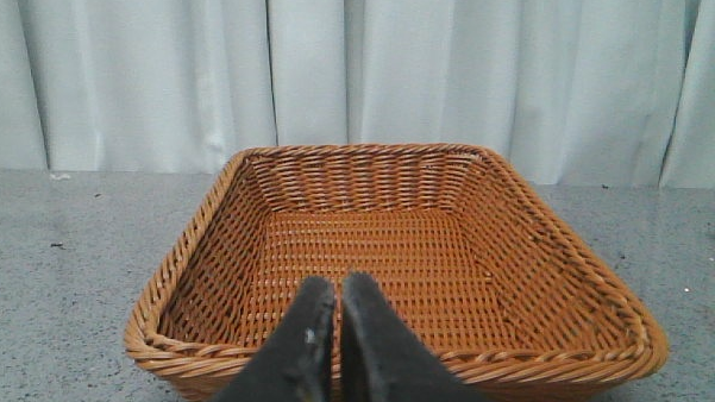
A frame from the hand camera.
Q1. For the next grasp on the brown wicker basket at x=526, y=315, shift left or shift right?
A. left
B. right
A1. B

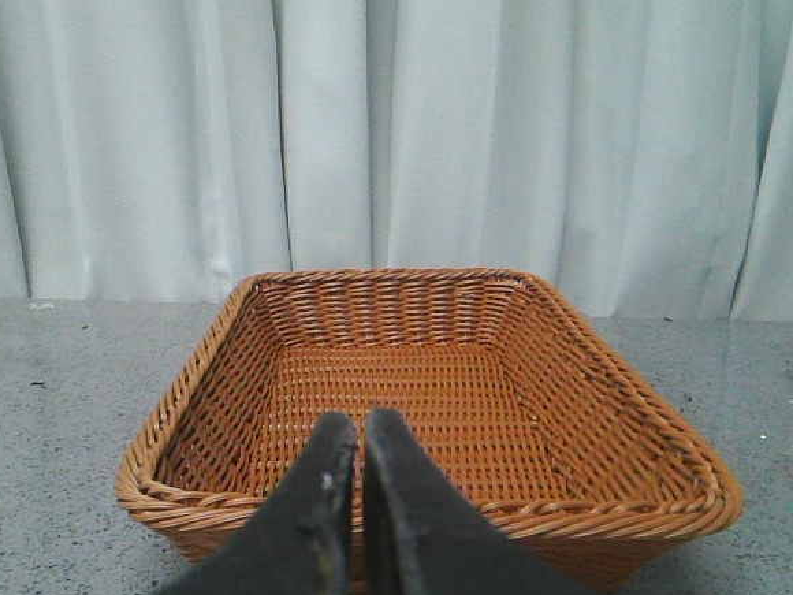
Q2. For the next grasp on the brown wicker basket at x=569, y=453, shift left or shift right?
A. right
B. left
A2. A

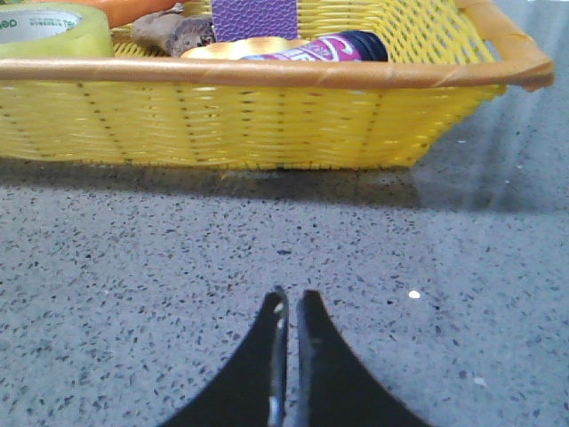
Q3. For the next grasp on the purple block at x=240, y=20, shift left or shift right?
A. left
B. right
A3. A

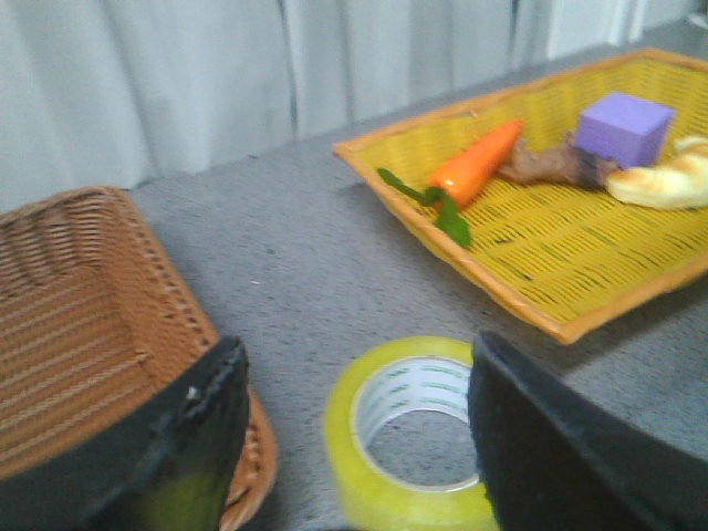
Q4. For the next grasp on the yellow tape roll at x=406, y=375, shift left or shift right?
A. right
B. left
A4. A

